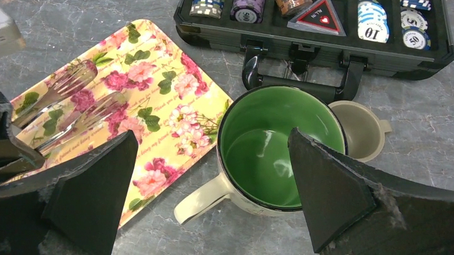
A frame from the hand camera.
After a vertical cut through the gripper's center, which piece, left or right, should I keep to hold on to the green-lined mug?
Right

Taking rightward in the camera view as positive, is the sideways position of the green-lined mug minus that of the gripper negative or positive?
Positive

